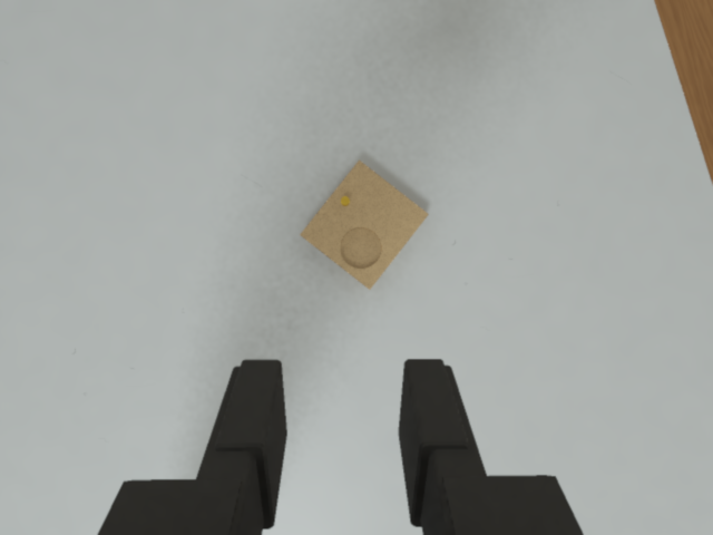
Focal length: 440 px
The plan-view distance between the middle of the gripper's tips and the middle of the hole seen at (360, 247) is 0.060 m.
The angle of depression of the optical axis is 88°.
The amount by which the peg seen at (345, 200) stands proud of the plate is 0.007 m.
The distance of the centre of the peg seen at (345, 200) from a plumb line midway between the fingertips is 0.099 m.
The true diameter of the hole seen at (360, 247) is 0.036 m.
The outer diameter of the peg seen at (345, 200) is 0.007 m.
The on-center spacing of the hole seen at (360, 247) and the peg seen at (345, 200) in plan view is 0.042 m.
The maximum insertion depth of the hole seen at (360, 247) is 0.005 m.
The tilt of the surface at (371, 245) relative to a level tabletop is 0°.
